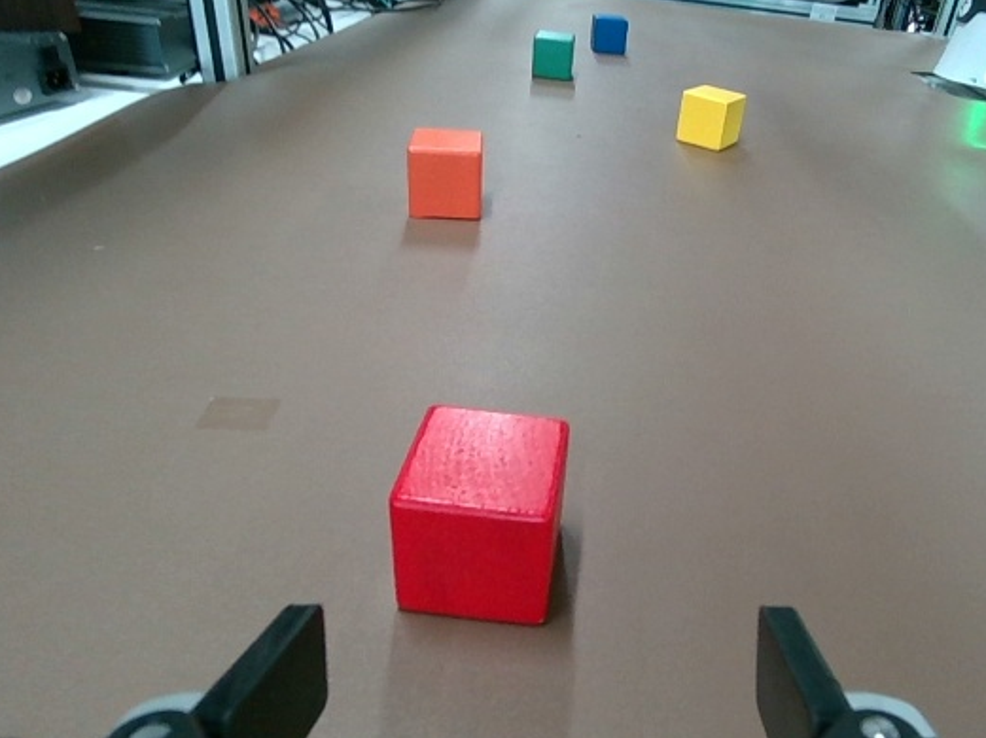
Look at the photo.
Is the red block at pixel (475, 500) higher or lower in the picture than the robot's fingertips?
higher
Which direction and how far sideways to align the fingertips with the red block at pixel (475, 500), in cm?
2.3 centimeters to the left
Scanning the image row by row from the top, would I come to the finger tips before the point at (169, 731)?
yes
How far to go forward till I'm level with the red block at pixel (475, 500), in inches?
approx. 2.1 inches
